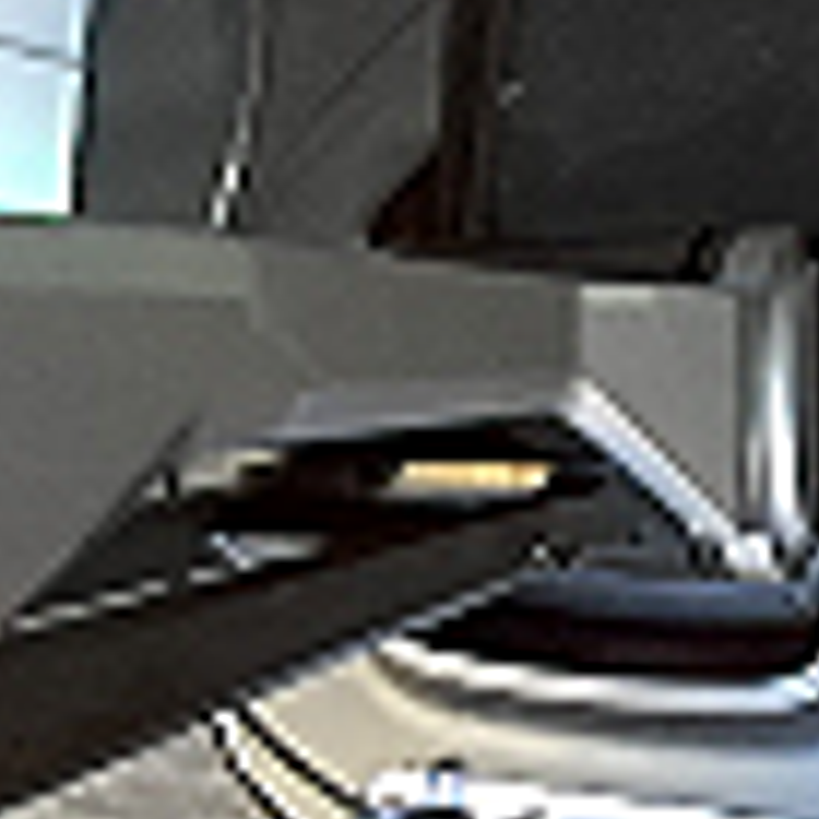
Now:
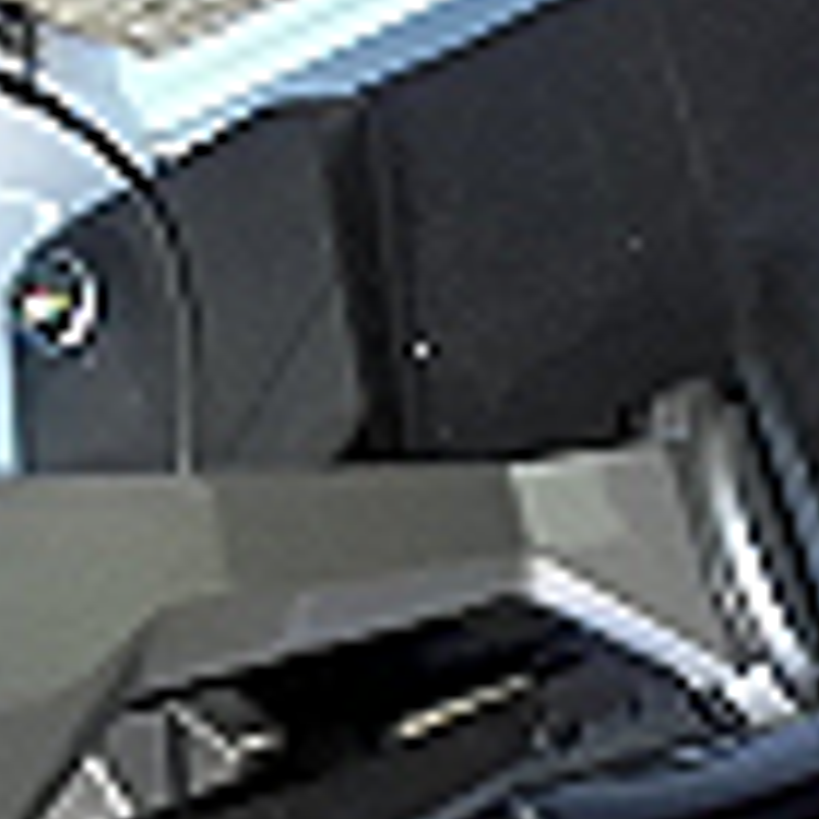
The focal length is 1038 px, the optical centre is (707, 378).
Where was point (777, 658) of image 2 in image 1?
[777, 524]
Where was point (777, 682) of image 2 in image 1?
[771, 547]
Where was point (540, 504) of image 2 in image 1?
[600, 328]
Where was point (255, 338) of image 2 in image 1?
[345, 27]
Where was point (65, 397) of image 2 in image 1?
[139, 27]
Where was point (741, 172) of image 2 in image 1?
out of view
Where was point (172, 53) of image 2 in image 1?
out of view
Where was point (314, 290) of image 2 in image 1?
out of view
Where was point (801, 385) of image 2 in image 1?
out of view
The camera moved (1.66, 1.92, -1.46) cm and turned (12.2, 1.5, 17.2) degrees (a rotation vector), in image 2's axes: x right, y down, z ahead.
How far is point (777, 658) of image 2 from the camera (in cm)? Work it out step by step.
In image 1: (777, 524)
Lens distortion: small
Without the rotation = (777, 524) rotated by (-12.2, -1.5, -17.2) degrees = (829, 731)
Parallax in y = 731 - 658 = 73 px
Pixels from centre = 731 - 378 = 353 px
Depth = (focal length * move down - pixels from centre * move ahead) / parallax = (1038 * 1.92 - 353 * (-1.46)) / 73 = (1992.96 - (-515.38)) / 73 = 2508.34 / 73 = 34.4 cm
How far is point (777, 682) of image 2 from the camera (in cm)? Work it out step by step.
In image 1: (771, 547)
Lens distortion: small
Without the rotation = (771, 547) rotated by (-12.2, -1.5, -17.2) degrees = (831, 757)
Parallax in y = 757 - 682 = 75 px
Pixels from centre = 757 - 378 = 379 px
Depth = (focal length * move down - pixels from centre * move ahead) / parallax = (1038 * 1.92 - 379 * (-1.46)) / 75 = (1992.96 - (-553.34)) / 75 = 2546.3 / 75 = 34.0 cm
